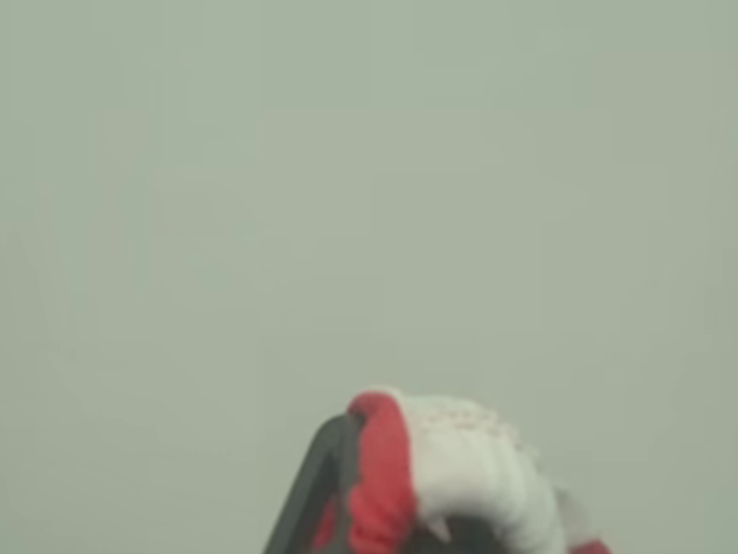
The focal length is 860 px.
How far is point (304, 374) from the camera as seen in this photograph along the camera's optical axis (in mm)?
726

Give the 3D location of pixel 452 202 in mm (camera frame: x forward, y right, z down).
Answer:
(696, 65, -59)

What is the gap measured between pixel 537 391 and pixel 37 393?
1.409 feet

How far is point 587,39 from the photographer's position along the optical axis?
667 mm

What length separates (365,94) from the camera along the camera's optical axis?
2.248 ft

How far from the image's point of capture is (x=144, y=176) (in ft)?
2.310

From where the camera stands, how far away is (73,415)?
73.8 centimetres

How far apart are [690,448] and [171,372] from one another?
1.461ft

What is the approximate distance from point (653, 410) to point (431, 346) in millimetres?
194

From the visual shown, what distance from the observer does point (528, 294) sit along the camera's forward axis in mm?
706

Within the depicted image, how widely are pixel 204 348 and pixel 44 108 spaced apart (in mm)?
237

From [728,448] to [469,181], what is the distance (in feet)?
1.033

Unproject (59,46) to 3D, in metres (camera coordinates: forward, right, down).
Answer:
(0.690, -0.253, -0.186)

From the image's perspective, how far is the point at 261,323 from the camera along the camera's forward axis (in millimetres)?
720

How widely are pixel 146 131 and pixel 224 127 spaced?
0.212 ft

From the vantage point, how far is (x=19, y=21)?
0.688m

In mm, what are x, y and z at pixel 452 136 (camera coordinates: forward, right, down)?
(687, 64, -111)

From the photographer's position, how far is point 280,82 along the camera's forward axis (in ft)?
2.253
